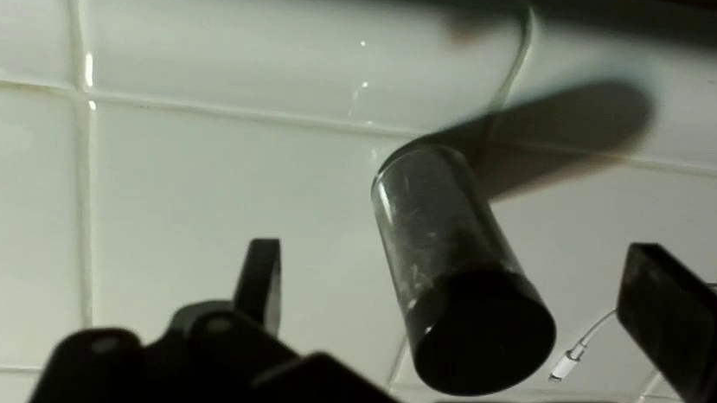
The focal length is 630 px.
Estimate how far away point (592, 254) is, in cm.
30.3
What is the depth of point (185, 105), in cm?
23.5
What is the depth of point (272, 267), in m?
0.14
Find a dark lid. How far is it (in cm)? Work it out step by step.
Pixel: (486, 338)
Edges: (411, 346), (551, 316)
Size in the image = √((551 − 411)² + (346 − 316)²) = 143 px
Real size ≈ 4.3 cm
Distance from the camera = focal length × real size ÷ size in the image = 630 × 4.3 ÷ 143 = 18.9 cm
